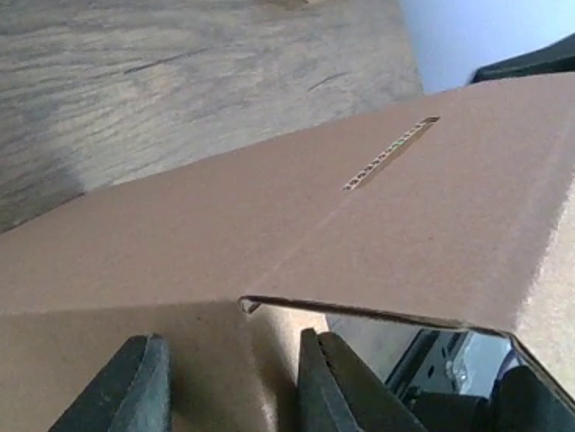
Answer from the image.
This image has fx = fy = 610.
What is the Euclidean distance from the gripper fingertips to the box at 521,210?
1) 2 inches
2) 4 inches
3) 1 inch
1)
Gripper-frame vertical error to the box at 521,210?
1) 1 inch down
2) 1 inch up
2)
